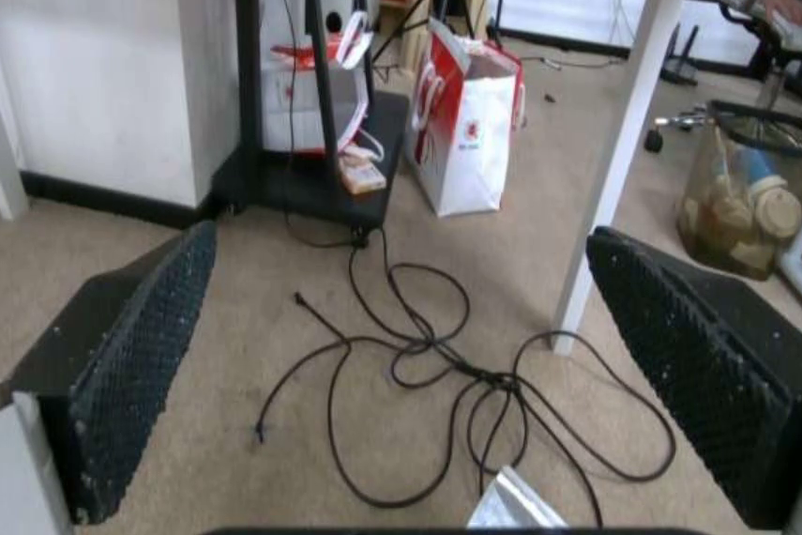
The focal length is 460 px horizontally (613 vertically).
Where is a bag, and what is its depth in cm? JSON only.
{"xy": [468, 91], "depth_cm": 109.5}
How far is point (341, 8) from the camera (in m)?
1.925
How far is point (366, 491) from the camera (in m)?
0.657
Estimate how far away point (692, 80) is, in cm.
245.0
